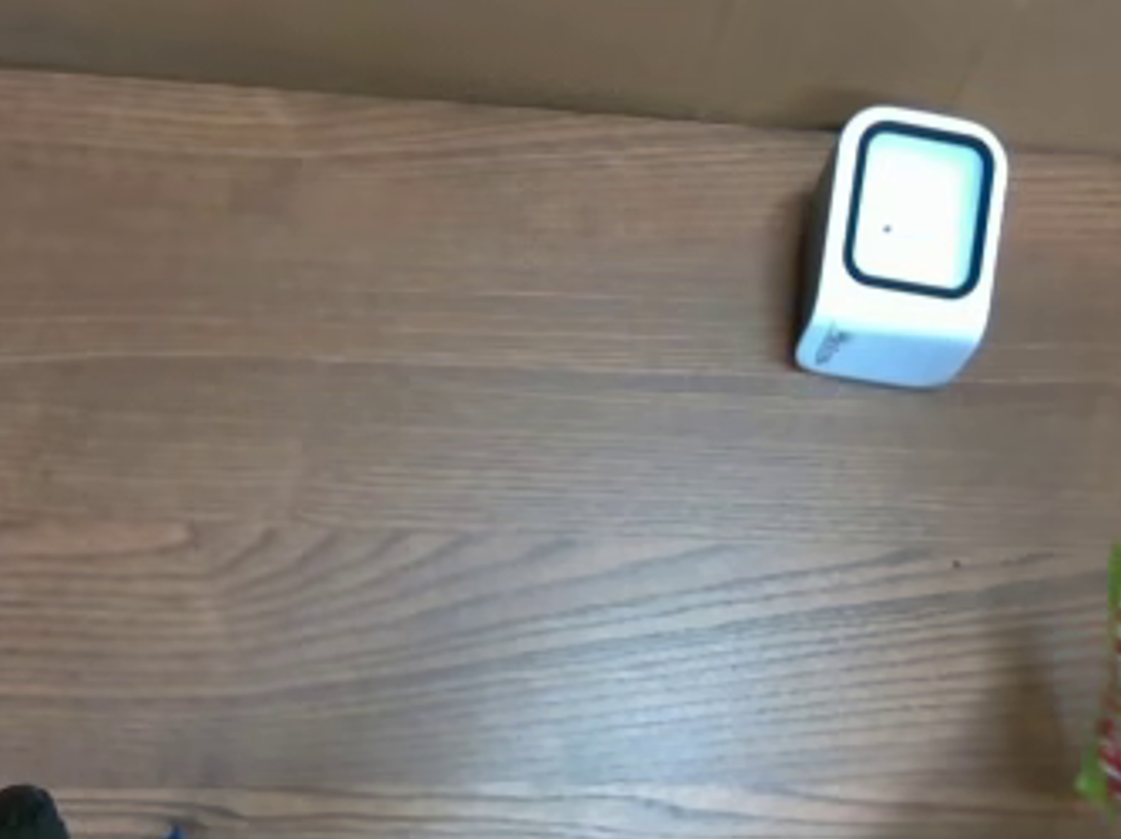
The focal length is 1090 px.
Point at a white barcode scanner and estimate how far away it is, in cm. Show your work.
Pixel: (911, 192)
Edge pixels: (882, 380), (921, 111)
Apparent span = √((921 − 882)² + (380 − 111)²) = 272 px
Physical span ≈ 13.8 cm
Distance from the camera = focal length × physical span / apparent span = 1090 × 13.8 / 272 = 55.3 cm
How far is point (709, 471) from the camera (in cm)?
57.2
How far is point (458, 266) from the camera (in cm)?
58.9
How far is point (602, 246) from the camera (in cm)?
60.5
